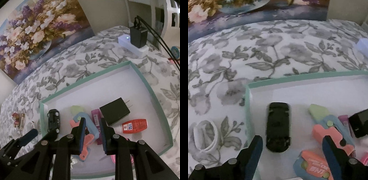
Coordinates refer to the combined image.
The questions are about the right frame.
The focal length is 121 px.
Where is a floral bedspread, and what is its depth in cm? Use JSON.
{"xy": [263, 50], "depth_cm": 26.1}
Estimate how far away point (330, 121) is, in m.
0.184
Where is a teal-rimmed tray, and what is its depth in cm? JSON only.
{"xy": [248, 113], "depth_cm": 17.3}
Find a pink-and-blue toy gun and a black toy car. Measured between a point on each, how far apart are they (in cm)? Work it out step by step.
Pink-and-blue toy gun: pixel (331, 131), depth ≈ 17.6 cm
Black toy car: pixel (278, 127), depth ≈ 16.9 cm
Gap across the image ≈ 8.1 cm
Depth gap = 17.6 − 16.9 = 0.7 cm
Distance = √(gap across the image² + depth gap²) = √(8.1² + 0.7²) = 8.1 cm
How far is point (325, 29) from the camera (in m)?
0.325
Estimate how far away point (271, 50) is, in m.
0.263
